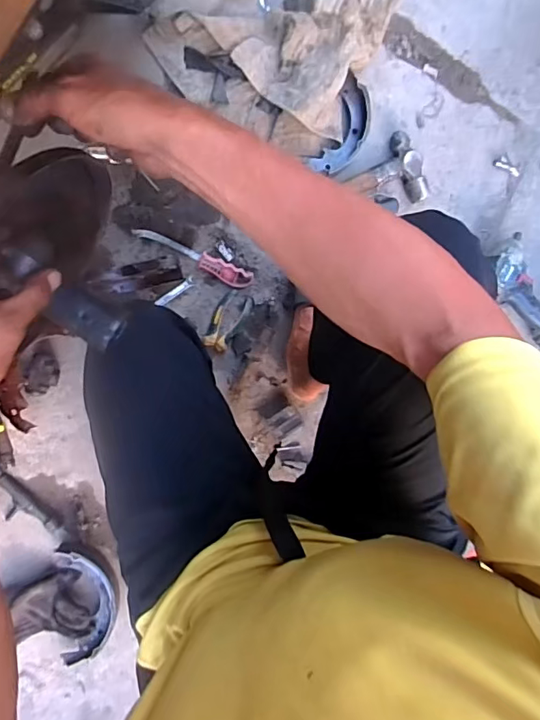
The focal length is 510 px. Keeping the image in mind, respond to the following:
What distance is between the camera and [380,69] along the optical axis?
90.4cm

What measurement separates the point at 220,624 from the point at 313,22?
86.4 centimetres

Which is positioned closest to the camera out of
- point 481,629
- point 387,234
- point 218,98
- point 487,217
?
point 481,629

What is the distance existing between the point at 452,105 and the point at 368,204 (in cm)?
73.7

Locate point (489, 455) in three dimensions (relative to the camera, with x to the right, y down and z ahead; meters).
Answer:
(0.124, 0.054, 0.288)

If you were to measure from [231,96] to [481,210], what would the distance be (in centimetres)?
49.7

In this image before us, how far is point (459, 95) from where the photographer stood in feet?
3.061

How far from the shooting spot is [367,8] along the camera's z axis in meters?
0.831

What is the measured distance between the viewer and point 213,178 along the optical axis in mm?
362

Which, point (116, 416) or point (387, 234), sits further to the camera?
point (116, 416)

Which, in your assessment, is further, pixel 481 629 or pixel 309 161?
pixel 309 161

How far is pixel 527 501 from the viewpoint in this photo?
262mm

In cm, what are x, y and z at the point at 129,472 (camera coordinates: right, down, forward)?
(-18.1, 14.5, 65.5)

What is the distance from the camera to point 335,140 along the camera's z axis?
868 millimetres

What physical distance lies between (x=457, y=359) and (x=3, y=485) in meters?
0.806

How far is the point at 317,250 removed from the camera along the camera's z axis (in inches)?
13.97

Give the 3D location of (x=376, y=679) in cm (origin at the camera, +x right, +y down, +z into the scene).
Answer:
(5.4, 16.1, 25.6)

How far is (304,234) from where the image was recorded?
0.353 meters

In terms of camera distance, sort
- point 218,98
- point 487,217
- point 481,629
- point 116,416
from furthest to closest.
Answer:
point 487,217, point 218,98, point 116,416, point 481,629

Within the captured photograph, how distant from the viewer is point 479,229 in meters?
0.952

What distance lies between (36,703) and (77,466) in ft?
1.355

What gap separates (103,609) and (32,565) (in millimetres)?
144

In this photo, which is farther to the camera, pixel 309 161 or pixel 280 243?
pixel 309 161
